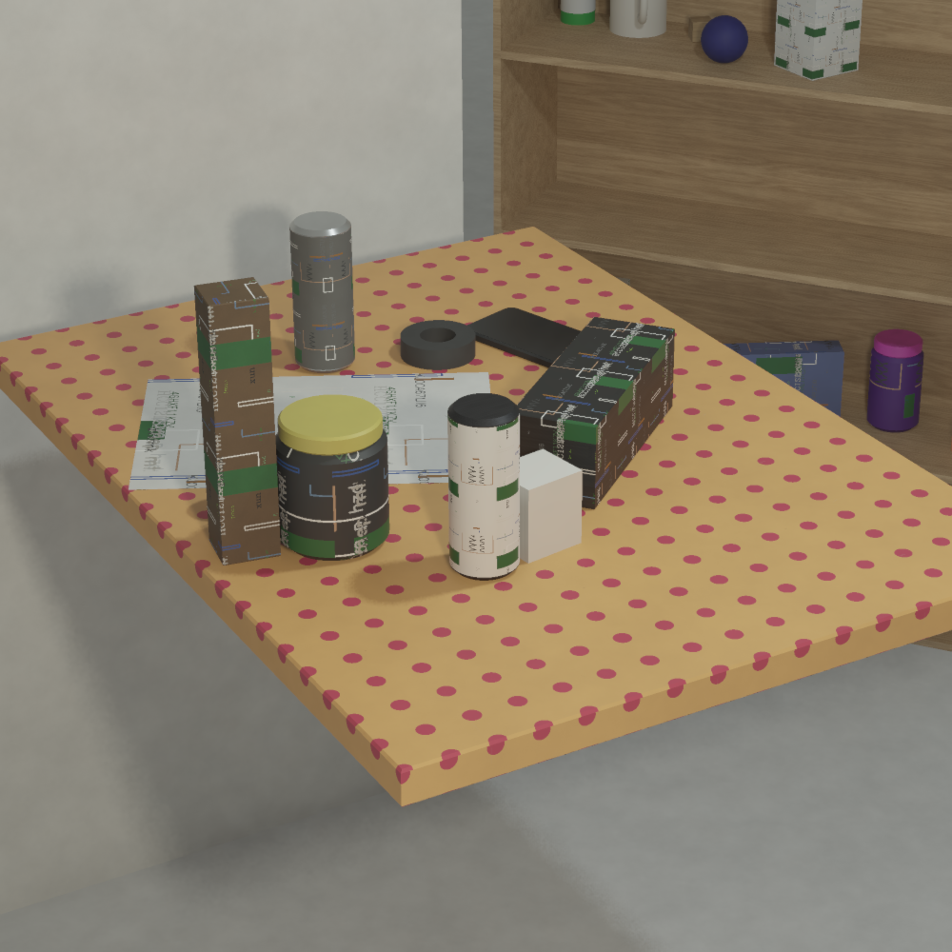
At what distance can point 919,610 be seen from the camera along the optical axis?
191.2 cm

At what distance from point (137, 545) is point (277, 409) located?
1.763ft

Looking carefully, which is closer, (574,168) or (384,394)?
(384,394)

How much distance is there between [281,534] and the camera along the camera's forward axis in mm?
1992

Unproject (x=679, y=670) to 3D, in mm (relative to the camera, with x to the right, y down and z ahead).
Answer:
(143, 137, 1834)

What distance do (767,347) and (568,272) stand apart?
0.858m

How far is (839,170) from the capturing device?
10.744 feet

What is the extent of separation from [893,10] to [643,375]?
1.205 meters

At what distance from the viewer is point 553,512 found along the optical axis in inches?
77.63

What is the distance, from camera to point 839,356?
328.5 centimetres

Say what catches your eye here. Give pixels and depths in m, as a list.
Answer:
- can (322, 291): 2.244 m
- block (548, 505): 1.966 m

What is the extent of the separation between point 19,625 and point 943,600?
110.9cm

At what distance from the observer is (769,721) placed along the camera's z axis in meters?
3.142

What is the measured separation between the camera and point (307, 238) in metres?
2.224

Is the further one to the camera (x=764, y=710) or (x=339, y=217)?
(x=764, y=710)

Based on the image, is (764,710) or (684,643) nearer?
(684,643)

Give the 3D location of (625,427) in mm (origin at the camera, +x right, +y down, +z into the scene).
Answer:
(120, -39, 2096)

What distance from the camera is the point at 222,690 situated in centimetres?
283.6
